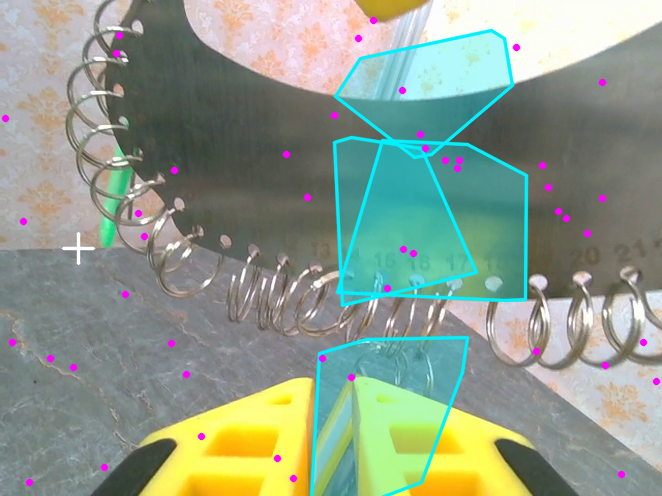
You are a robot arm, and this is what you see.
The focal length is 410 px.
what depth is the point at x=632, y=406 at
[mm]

505

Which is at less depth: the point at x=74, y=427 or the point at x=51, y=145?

point at x=74, y=427

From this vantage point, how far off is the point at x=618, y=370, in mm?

515

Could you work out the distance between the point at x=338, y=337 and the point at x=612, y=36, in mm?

529

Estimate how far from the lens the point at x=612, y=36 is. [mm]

520

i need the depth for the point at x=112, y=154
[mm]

576

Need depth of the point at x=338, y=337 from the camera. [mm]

529

